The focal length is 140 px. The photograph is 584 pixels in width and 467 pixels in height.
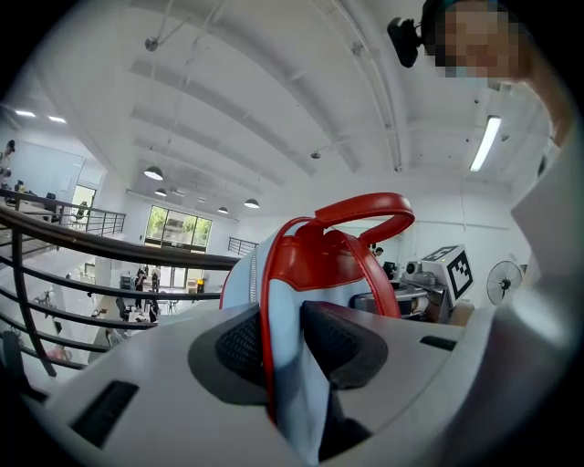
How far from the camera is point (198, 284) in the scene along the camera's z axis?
3.63 m

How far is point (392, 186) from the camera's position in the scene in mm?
1576

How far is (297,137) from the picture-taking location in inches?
59.85

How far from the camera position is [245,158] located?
6.878ft

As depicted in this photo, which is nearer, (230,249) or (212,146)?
(212,146)

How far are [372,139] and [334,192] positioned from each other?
1.05 metres

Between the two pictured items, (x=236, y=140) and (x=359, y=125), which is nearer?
(x=359, y=125)

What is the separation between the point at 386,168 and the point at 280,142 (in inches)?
58.97

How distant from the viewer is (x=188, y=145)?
1678 millimetres

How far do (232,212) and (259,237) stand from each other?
4.303ft

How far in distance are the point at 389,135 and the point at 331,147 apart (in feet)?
2.13

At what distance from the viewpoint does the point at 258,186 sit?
9.839 ft

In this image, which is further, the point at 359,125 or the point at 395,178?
the point at 395,178

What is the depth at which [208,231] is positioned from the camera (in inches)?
150.67

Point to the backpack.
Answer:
(301, 274)

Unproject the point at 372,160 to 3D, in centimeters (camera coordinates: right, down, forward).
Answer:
(107.7, -97.8, 150.1)

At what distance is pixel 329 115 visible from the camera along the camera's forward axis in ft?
3.48

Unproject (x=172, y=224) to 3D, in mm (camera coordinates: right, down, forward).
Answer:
(-3221, -276, 3064)
